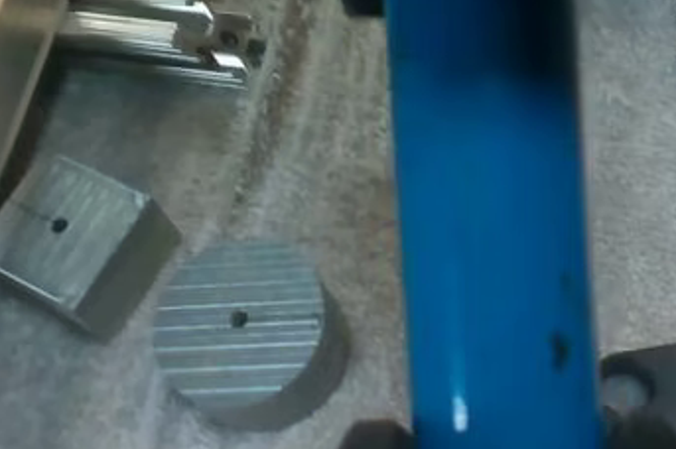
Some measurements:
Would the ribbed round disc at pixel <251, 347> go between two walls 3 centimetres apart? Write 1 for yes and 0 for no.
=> 0
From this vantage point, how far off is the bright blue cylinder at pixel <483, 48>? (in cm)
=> Close to 8.9 centimetres.
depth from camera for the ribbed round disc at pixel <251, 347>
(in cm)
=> Around 32.5 centimetres.
